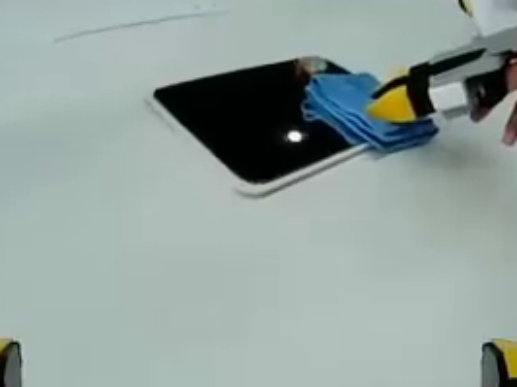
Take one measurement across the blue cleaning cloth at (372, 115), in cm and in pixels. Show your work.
Physical size ≈ 12.3 cm
Opposite edges: (312, 82), (423, 143)
Apparent size = √((423 − 312)² + (143 − 82)²) = 127 px
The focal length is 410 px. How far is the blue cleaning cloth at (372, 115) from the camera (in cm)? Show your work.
Distance from the camera = focal length × physical size / apparent size = 410 × 12.3 / 127 = 39.7 cm
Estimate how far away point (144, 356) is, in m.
0.188
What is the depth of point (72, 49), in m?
0.479
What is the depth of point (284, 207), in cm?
28.6
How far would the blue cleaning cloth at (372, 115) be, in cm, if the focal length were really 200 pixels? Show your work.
Distance from the camera = focal length × physical size / apparent size = 200 × 12.3 / 127 = 19.4 cm
